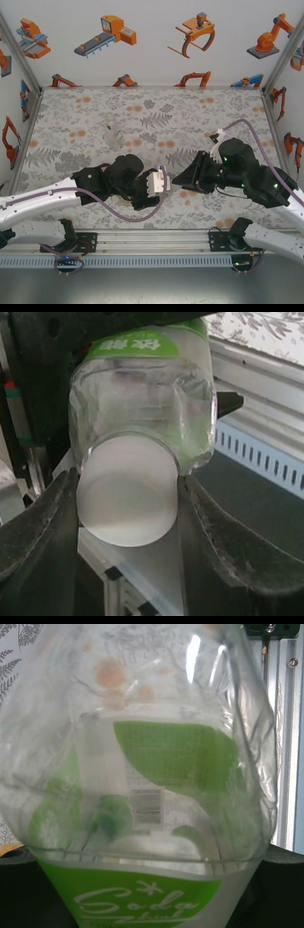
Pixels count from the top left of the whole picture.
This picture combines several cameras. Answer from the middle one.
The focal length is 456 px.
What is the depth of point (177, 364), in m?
0.17
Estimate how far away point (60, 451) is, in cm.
21.3
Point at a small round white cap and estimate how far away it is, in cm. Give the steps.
Pixel: (125, 504)
Opposite edges: (127, 436), (127, 547)
Size in the image = 547 - 436 = 111 px
Physical size ≈ 3.4 cm
Depth = focal length · physical size / size in the image = 456 · 3.4 / 111 = 14.0 cm
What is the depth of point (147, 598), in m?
0.81
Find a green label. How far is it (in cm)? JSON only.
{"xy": [135, 346], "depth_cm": 18.5}
